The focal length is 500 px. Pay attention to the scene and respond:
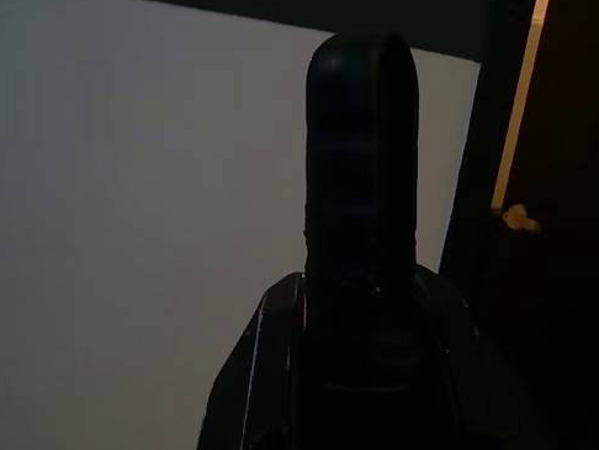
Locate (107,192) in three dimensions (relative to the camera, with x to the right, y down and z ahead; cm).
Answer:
(-13.4, -2.3, 35.2)

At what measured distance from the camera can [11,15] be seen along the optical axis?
1.050 feet

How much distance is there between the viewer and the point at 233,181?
353 mm

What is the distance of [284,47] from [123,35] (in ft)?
0.351

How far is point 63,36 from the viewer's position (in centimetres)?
32.5

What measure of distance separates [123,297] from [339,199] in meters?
0.330

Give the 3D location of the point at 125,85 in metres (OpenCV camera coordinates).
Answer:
(-0.118, -0.095, 0.335)

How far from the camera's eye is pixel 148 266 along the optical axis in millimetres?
365

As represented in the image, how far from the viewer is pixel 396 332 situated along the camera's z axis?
0.075 metres

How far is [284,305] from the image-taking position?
0.278 feet

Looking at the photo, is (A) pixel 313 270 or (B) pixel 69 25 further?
(B) pixel 69 25

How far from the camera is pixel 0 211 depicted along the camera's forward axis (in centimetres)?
35.1

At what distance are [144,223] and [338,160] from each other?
309mm

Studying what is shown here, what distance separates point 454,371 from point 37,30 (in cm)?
35.1

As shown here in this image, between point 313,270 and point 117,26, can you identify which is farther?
point 117,26

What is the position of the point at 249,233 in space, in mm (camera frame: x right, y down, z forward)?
(-36, 5, 361)

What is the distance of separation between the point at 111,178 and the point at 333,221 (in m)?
0.310

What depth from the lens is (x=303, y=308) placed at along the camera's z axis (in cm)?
8.6

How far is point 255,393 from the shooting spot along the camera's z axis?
6.8cm

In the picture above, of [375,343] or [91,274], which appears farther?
[91,274]

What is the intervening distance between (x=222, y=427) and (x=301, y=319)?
23 millimetres
